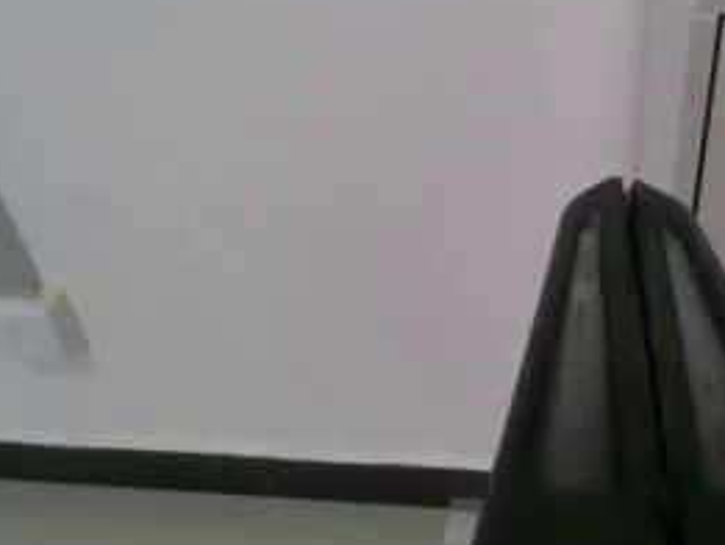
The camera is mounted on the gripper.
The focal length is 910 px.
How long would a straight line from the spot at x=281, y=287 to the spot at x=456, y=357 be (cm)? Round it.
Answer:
16 cm
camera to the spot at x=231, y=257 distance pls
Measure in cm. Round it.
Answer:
75 cm
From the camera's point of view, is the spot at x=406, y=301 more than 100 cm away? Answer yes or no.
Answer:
No
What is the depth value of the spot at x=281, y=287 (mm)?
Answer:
765 mm
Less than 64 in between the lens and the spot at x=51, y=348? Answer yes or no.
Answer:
Yes
